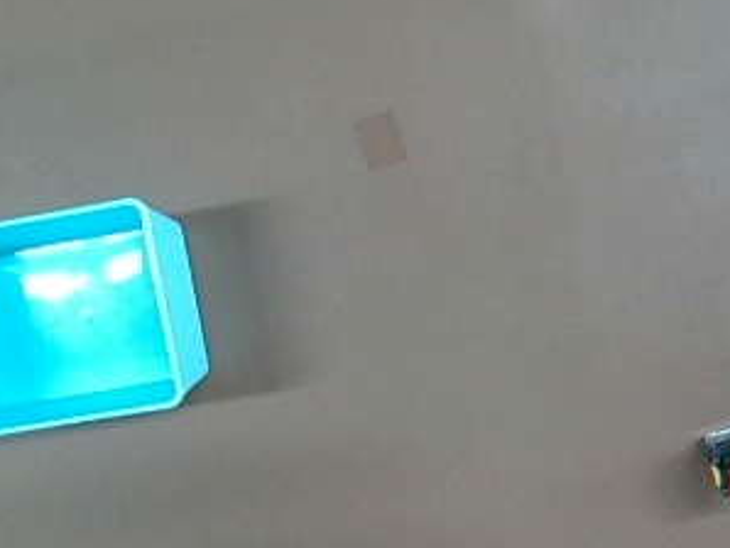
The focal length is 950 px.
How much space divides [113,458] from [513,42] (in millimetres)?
336

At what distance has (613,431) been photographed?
535 millimetres

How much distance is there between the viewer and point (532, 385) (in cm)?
54.1

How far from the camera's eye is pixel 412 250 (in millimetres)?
550

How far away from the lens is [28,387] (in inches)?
22.98

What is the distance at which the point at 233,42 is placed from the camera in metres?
0.562

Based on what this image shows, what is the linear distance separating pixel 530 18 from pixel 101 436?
34.8 centimetres

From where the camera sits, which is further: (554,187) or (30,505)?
(30,505)

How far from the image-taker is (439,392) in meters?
0.549

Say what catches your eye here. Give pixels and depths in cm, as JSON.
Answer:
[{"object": "cyan box", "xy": [40, 319], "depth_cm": 58.3}]

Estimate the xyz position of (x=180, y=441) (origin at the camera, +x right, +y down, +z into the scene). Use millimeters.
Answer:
(-108, 100, 571)

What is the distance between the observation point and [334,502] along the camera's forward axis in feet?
1.833

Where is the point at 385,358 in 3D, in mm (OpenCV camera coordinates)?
(13, 49, 553)

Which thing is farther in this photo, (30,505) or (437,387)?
(30,505)

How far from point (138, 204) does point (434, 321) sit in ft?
0.568

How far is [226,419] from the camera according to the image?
0.567 meters

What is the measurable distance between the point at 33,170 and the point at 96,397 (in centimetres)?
13.8
